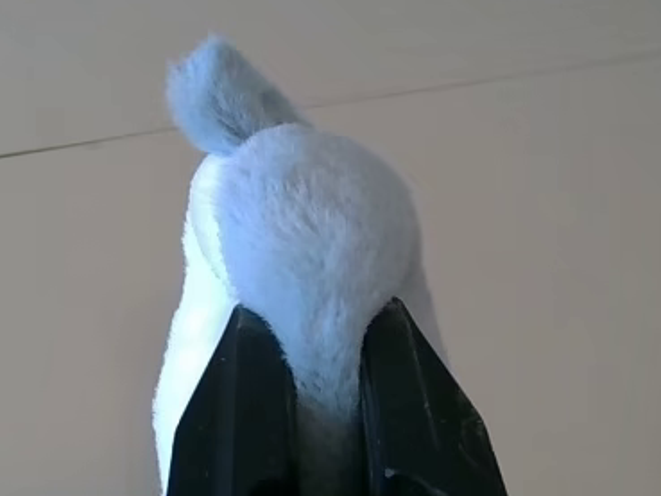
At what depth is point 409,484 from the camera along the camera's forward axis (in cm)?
7.8

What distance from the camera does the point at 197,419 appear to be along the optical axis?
8.6 cm

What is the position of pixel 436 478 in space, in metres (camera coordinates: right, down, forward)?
(0.012, 0.026, 0.078)

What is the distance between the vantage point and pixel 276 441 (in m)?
0.082

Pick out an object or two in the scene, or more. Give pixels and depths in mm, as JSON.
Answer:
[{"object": "small grey-white drawstring pouch", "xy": [298, 217], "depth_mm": 108}]

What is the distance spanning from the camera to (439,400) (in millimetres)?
90

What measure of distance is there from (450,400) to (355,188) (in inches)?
1.50

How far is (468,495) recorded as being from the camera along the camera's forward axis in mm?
76

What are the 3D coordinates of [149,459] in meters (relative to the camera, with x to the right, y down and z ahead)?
(-0.058, 0.068, 0.218)

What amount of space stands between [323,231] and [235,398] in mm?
31

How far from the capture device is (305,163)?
114 millimetres

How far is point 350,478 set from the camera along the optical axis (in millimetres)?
92

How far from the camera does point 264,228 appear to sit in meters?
0.107

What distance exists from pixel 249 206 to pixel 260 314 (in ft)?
0.059
